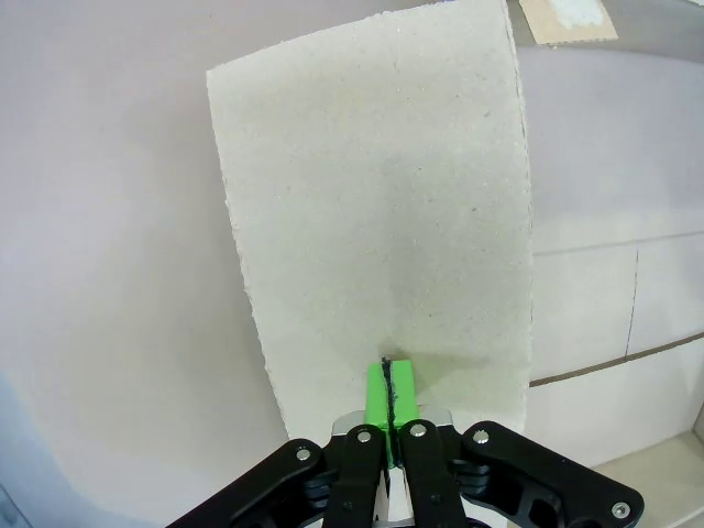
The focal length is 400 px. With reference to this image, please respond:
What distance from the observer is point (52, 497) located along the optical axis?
1.213 ft

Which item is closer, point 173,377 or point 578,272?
point 578,272

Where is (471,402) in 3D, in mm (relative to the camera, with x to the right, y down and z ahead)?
(49, 54, 151)

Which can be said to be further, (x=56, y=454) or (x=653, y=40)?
(x=56, y=454)

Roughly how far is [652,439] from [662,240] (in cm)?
19.9

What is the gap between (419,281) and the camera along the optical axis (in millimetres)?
142

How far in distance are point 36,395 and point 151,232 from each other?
25.2 centimetres

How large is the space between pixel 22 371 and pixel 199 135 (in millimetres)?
312

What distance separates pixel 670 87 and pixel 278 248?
0.887ft

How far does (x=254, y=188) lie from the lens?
0.472 feet

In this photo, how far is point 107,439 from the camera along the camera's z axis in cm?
30.7

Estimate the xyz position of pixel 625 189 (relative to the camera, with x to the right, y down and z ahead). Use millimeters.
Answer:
(177, -51, 211)

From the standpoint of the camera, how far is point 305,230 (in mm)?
145

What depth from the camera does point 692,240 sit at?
0.215m

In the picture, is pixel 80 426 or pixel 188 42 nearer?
pixel 188 42

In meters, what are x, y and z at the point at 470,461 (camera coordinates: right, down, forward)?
(0.032, 0.052, 0.095)

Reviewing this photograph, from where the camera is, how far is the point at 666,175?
8.04 inches

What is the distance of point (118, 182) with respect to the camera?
0.230m

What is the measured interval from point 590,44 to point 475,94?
14.4 centimetres

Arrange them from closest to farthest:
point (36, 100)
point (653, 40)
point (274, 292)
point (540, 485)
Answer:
point (540, 485) → point (274, 292) → point (653, 40) → point (36, 100)

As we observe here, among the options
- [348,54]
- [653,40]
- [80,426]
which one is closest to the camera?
[348,54]

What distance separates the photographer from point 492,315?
0.455 feet

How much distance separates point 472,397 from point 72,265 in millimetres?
285
